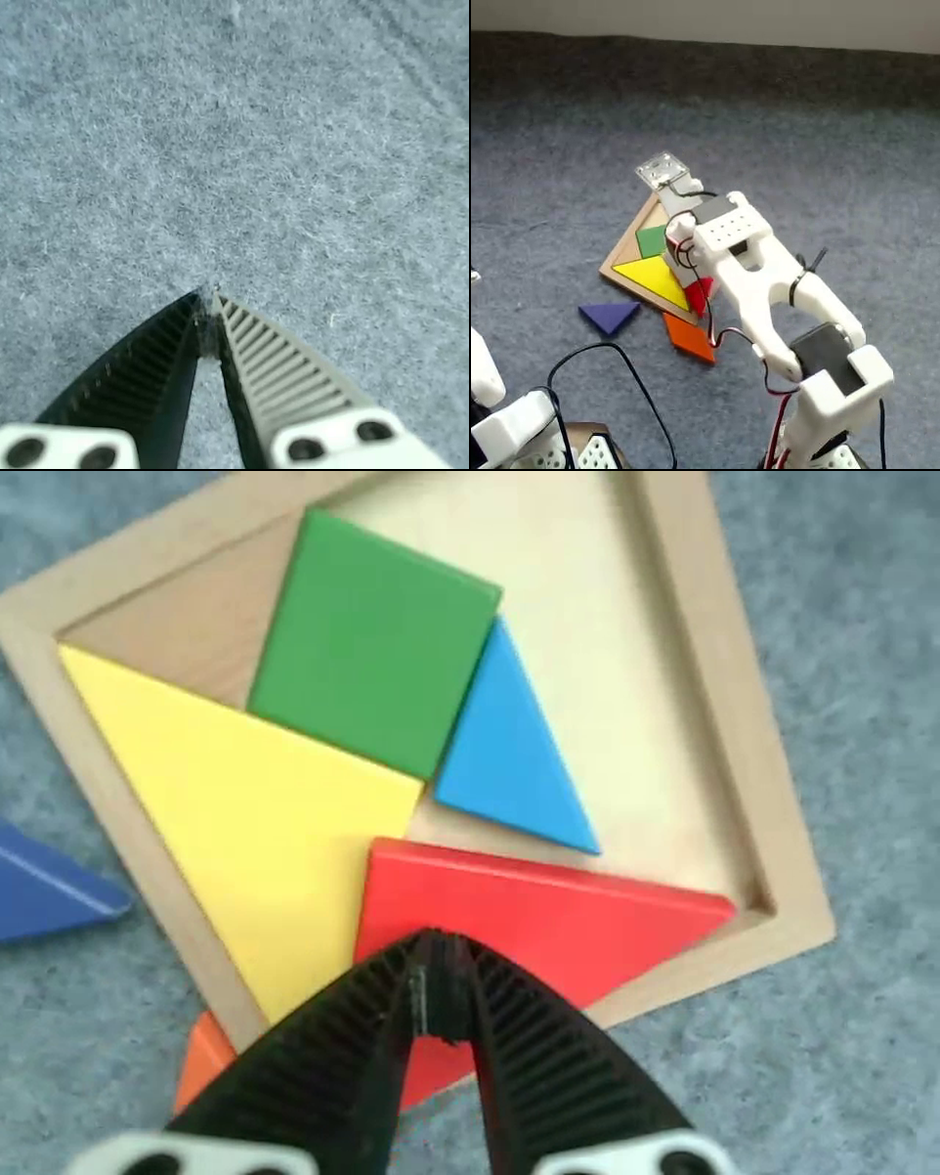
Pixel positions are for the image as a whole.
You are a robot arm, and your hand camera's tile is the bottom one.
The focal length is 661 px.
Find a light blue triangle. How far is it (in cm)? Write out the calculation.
Position in the image: (515, 757)
Endpoints: (436, 784), (551, 734)
Apparent size = sqrt((551 - 436)^2 + (784 - 734)^2) = 125 px
True size: about 2.2 cm
Depth = focal length * true size / apparent size = 661 * 2.2 / 125 = 11.6 cm
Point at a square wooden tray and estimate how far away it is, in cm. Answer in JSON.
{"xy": [735, 691], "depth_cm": 11.2}
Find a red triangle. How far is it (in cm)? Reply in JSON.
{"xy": [588, 912], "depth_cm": 12.1}
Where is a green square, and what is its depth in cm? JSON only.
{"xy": [375, 638], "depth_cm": 10.8}
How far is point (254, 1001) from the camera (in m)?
0.128
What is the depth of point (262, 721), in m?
0.113
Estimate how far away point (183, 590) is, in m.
0.107
